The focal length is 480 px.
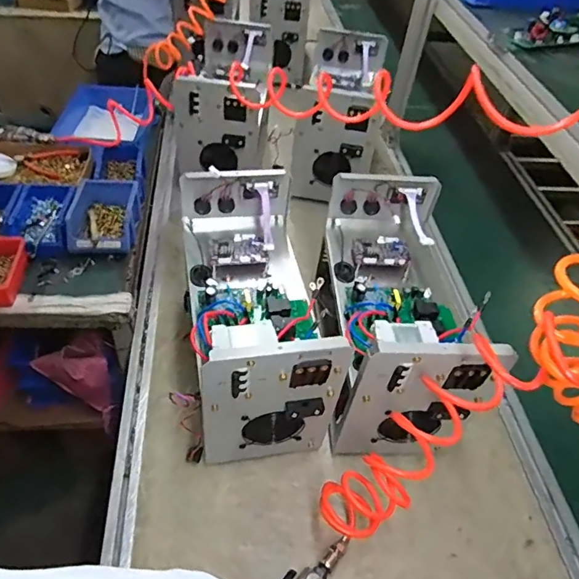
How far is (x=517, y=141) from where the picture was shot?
59.34 inches

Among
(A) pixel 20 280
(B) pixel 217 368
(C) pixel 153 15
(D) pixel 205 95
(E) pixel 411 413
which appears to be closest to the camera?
(B) pixel 217 368

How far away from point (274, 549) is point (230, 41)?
1195mm

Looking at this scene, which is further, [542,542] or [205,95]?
[205,95]

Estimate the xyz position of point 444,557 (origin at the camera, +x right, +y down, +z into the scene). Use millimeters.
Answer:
(218, 378, 676)

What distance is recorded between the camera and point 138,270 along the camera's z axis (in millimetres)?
988

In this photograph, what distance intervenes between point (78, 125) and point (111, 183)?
346 millimetres

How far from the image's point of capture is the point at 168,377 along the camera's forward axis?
82.3 centimetres

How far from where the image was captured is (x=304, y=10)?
1.50 metres

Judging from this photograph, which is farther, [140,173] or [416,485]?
[140,173]

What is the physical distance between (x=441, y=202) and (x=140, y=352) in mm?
967

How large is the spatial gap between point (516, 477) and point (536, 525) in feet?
0.26

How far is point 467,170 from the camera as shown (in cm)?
137.8

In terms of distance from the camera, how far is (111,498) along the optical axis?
0.67 meters

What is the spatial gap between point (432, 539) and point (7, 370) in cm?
101.9

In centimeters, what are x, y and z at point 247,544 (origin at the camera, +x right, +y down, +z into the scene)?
(-5.8, 35.2, 64.9)

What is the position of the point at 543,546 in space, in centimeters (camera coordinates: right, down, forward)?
(36.3, 36.8, 69.2)

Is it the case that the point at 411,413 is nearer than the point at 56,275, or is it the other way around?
the point at 411,413

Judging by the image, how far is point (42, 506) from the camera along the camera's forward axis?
1580 mm

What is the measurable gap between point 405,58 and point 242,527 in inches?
47.14

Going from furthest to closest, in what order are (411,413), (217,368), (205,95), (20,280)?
(205,95)
(20,280)
(411,413)
(217,368)

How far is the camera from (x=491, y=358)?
52.2 centimetres

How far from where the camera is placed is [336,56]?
129.7 cm
